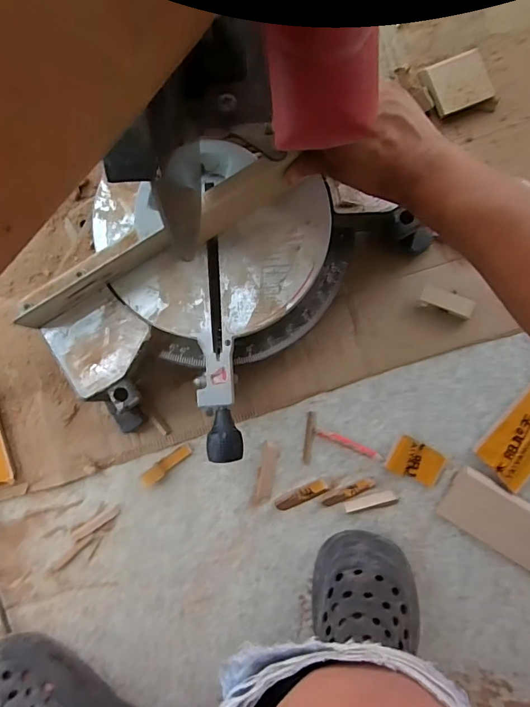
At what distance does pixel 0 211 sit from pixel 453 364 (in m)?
0.541

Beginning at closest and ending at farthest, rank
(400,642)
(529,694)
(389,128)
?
(389,128) → (400,642) → (529,694)

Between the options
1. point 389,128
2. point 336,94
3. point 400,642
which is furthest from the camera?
point 400,642

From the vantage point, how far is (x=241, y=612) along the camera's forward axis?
54.3 centimetres

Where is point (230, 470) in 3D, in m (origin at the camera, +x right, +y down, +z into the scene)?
(-0.044, 0.148, 0.550)

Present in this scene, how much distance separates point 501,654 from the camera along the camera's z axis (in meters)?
0.530

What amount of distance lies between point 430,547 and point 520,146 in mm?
513

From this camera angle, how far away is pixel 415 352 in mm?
558

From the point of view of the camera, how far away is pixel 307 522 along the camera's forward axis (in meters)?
0.543

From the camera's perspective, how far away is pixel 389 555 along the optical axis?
19.57 inches

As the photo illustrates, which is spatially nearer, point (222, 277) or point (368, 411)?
point (222, 277)

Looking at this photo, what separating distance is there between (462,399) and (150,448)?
399 mm

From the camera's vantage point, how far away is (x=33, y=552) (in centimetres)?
54.9

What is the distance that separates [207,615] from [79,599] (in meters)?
0.161

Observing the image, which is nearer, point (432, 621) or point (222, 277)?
point (222, 277)

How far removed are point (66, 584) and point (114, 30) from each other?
0.620 metres

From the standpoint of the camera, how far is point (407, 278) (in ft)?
1.770

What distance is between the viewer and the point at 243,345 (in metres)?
0.497

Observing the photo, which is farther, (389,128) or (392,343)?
(392,343)

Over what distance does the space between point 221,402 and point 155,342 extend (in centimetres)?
10.4

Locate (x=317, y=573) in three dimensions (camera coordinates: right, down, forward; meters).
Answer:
(0.064, 0.268, 0.530)

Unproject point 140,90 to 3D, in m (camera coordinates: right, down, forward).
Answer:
(-0.029, -0.061, 0.101)

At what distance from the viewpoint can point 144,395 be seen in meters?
0.540
